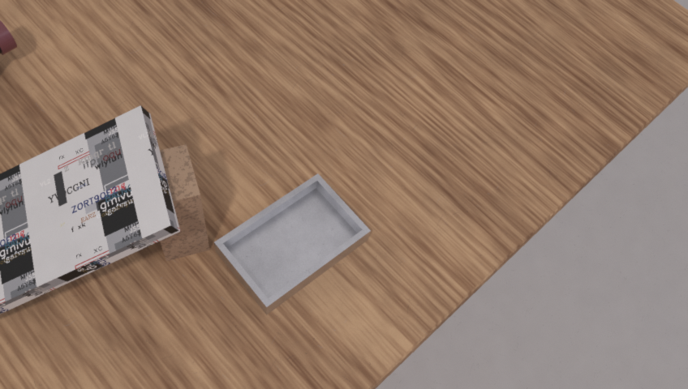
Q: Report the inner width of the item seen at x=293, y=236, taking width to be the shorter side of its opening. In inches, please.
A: Approx. 2.3 inches.
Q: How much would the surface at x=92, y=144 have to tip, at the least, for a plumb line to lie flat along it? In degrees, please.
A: Approx. 67°.
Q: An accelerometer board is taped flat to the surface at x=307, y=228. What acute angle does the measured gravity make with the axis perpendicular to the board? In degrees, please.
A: Approx. 0°.
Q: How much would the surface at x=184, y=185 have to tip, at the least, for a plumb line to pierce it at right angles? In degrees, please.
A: Approx. 0°.
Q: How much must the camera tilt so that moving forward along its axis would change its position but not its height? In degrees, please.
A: Approx. 60°.
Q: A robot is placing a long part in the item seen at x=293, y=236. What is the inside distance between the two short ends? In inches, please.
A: Approx. 3.7 inches.
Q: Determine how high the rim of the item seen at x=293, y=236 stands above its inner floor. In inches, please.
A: Approx. 0.5 inches.
